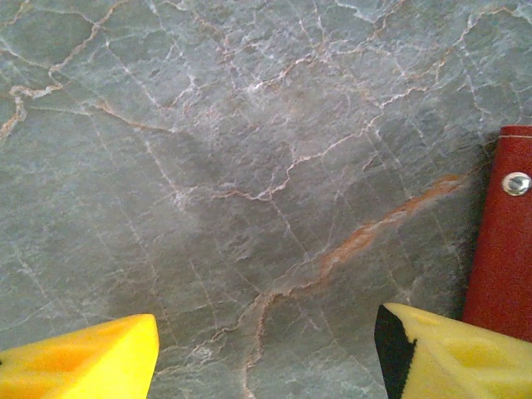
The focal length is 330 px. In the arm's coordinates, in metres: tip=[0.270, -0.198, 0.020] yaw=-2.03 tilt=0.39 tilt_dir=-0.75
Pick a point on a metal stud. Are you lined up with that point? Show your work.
Metal stud: at (518, 182)
Where the gripper would land: (262, 306)
Error right in the image ≈ 0.071 m
Error up in the image ≈ 0.039 m
Image right, in the arm's axes = (cos(yaw), sin(yaw)) = (cos(-2.03), sin(-2.03)) = (-0.443, -0.896)
Image up, in the arm's axes = (-sin(yaw), cos(yaw)) = (0.896, -0.443)
Move = error right · image right + error up · image up = 0.071 · (-0.443, -0.896) + 0.039 · (0.896, -0.443) = (0.003, -0.081) m
New position = tip + move = (0.270, -0.198) + (0.003, -0.081) = (0.273, -0.279) m
Length of the move = √(0.003² + (-0.081)²) = 0.081 m
Lined up (within 0.02 m)? 0.081 ≥ 0.02, so no
